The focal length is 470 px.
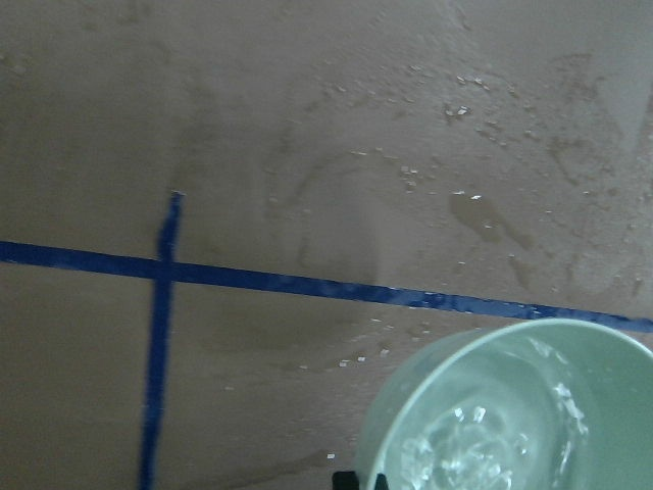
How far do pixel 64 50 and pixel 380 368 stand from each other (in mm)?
240

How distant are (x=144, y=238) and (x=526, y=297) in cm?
23.4

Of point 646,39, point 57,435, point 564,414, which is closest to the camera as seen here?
point 564,414

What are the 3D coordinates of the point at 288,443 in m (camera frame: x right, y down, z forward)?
(-0.022, 0.112, 0.272)

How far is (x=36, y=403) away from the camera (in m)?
0.240

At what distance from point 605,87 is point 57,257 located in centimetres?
34.6

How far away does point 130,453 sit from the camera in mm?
252

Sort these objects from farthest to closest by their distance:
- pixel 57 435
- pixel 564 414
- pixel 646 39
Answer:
pixel 646 39 → pixel 57 435 → pixel 564 414

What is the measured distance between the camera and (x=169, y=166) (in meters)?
0.250

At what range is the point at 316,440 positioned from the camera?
276 millimetres

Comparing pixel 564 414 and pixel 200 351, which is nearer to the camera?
pixel 564 414

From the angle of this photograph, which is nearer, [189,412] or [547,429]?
[547,429]

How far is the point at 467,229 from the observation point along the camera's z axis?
0.962 ft

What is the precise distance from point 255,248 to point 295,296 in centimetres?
3.5

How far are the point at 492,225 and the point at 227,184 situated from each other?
164mm

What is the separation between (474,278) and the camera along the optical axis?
296mm

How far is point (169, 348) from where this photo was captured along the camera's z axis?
254 mm

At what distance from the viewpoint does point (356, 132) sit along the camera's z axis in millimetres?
274

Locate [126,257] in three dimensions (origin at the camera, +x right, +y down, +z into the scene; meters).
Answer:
(-0.105, 0.005, 0.247)

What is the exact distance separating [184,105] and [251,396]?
163 millimetres

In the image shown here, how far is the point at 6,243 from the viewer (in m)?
0.234

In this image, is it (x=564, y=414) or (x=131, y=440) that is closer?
(x=564, y=414)

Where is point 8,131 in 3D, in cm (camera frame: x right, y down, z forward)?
(-15.6, -5.7, 23.2)
